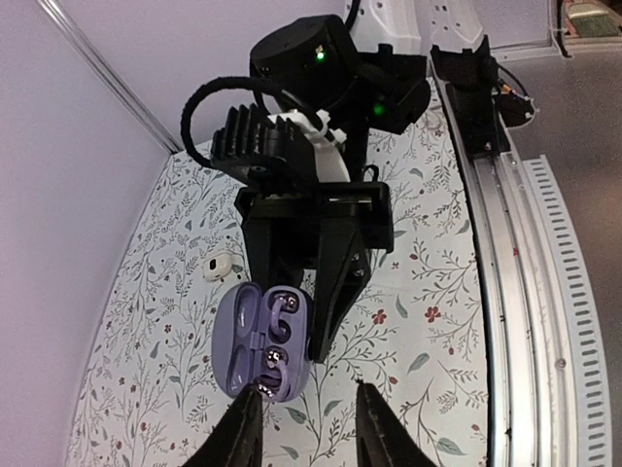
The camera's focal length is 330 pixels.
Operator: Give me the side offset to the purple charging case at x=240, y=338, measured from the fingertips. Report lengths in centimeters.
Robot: Left 3.5 cm.
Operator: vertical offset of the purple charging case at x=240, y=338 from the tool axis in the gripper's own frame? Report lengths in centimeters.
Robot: Down 3.3 cm.
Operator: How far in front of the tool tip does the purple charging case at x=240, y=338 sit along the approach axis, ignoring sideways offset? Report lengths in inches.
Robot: 2.3 in.
